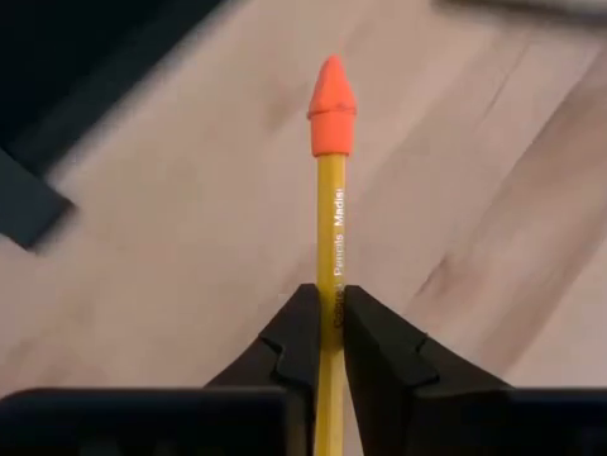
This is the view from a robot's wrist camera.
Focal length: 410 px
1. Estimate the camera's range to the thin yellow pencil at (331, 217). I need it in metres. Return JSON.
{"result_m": 0.099}
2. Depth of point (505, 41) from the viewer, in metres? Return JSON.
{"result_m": 0.198}
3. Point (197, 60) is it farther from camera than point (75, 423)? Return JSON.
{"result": true}
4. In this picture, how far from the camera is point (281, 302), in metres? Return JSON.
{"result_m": 0.166}
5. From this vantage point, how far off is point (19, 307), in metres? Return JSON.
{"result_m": 0.157}
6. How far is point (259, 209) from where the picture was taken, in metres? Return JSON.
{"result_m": 0.172}
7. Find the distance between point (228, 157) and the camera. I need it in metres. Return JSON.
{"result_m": 0.176}
